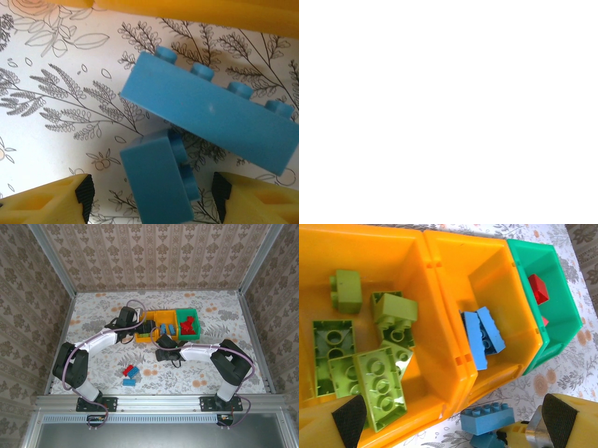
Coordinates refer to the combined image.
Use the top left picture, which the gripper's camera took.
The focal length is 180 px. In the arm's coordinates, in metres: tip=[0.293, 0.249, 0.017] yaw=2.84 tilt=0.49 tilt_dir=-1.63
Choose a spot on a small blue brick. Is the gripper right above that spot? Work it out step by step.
Small blue brick: at (159, 186)
Spot straight below the gripper: (153, 181)
Offset right in the image ≈ 0.005 m
Offset up in the image ≈ 0.007 m (measured in the arm's xy plane; from this camera angle, the point appears below the landing spot)
Image right, in the arm's axes = (cos(yaw), sin(yaw)) = (cos(2.84), sin(2.84)) = (-0.955, 0.297)
Image up, in the arm's axes = (-sin(yaw), cos(yaw)) = (-0.297, -0.955)
Move = offset right × image right + offset up × image up = 0.005 × (-0.955, 0.297) + 0.007 × (-0.297, -0.955) = (-0.007, -0.005) m
Goal = tip + move = (0.293, 0.249) + (-0.007, -0.005) = (0.286, 0.244) m
Distance to move = √((-0.007)² + (-0.005)²) = 0.009 m
Lined up (within 0.02 m)? 0.009 < 0.02, so yes
